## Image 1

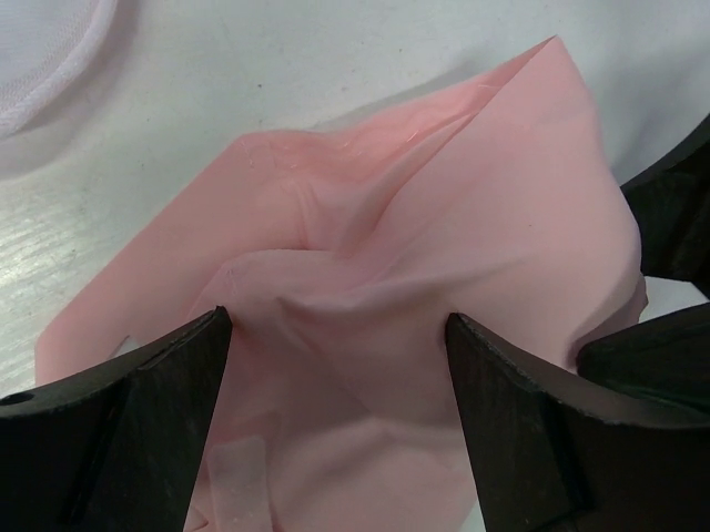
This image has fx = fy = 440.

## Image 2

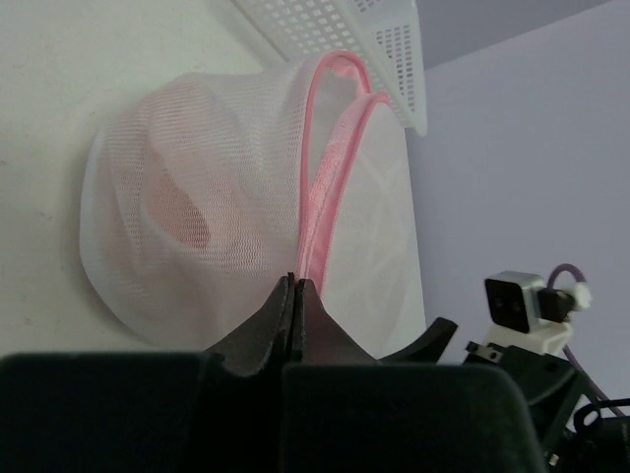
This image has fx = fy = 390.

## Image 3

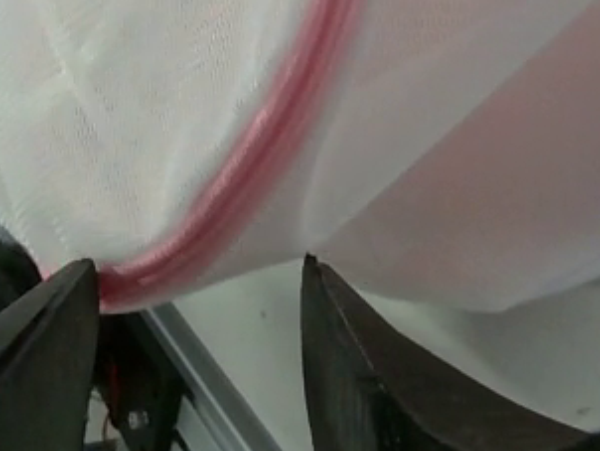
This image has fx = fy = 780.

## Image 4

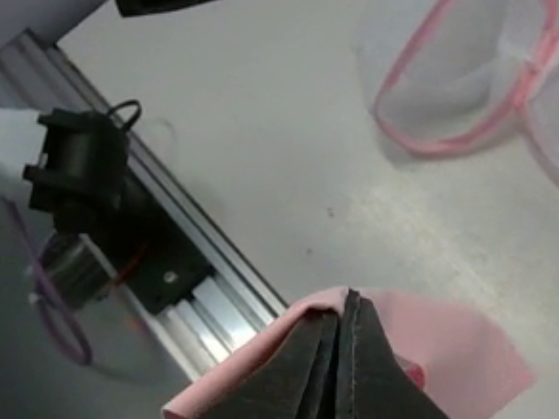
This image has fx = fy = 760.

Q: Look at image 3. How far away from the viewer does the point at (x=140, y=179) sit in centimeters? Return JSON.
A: {"value_cm": 14.2}
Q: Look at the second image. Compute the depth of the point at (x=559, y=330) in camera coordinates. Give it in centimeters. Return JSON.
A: {"value_cm": 28.0}
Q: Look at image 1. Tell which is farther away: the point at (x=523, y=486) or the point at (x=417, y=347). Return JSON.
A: {"value": "point at (x=417, y=347)"}
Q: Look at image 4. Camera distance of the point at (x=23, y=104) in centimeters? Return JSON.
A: {"value_cm": 85.1}
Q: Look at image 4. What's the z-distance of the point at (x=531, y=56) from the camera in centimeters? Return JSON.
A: {"value_cm": 63.5}
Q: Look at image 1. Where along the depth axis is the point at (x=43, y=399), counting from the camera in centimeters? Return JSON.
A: {"value_cm": 7.4}
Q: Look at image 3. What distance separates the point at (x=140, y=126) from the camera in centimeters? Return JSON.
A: {"value_cm": 14.3}
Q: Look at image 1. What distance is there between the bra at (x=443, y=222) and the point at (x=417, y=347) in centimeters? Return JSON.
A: {"value_cm": 4.5}
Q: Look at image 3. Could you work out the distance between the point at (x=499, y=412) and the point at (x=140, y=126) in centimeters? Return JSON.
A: {"value_cm": 8.7}
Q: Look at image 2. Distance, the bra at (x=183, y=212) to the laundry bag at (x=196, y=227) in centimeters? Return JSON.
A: {"value_cm": 1.1}
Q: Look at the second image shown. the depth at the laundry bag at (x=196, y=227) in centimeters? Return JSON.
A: {"value_cm": 17.1}
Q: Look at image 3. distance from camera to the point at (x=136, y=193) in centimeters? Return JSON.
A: {"value_cm": 14.3}
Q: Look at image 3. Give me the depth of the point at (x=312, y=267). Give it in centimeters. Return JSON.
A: {"value_cm": 14.1}
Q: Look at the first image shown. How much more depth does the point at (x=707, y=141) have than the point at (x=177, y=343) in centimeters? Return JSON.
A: {"value_cm": 7.0}
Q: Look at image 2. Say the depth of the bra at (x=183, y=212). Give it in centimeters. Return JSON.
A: {"value_cm": 17.5}
